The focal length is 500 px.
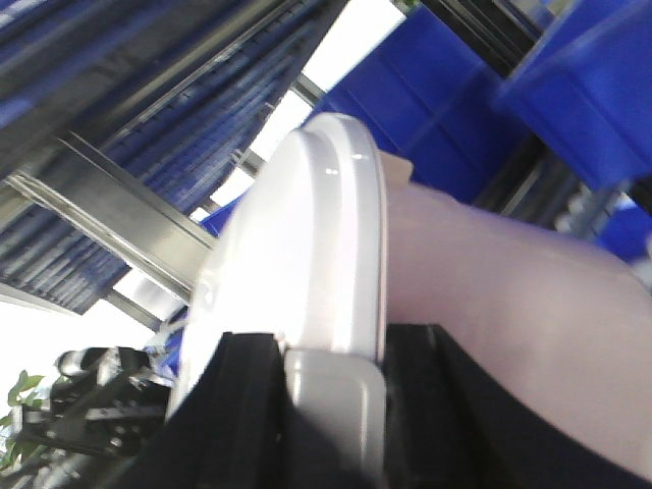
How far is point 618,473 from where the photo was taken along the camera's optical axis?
2.47 inches

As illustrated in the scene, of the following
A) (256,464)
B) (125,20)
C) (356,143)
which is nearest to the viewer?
(256,464)

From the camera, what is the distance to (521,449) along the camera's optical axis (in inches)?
2.68

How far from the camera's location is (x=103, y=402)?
396 mm

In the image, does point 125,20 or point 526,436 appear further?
point 125,20

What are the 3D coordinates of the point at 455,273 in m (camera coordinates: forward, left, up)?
(0.148, -0.038, -0.013)

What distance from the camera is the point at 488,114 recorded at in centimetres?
81.0

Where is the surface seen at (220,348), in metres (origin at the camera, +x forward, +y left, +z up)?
(0.101, 0.021, -0.024)

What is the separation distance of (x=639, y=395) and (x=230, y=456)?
0.456ft

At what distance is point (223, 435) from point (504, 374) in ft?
0.319

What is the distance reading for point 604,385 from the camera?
0.154m

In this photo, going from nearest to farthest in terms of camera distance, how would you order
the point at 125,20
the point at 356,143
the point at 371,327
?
the point at 371,327 → the point at 356,143 → the point at 125,20

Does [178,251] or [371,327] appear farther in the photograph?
[178,251]

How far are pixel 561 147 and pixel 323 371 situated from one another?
0.555 m

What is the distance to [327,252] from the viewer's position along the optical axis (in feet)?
0.364

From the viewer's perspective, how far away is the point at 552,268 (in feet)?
0.539

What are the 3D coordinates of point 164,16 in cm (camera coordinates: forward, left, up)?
(49.6, 15.7, 20.6)

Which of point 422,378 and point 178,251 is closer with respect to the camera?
point 422,378

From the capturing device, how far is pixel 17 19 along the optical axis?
377 mm

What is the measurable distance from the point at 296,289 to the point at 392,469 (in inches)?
1.72

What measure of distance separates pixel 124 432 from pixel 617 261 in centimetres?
36.7

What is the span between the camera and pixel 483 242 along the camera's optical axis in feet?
0.519

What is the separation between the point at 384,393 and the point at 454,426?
0.048 ft
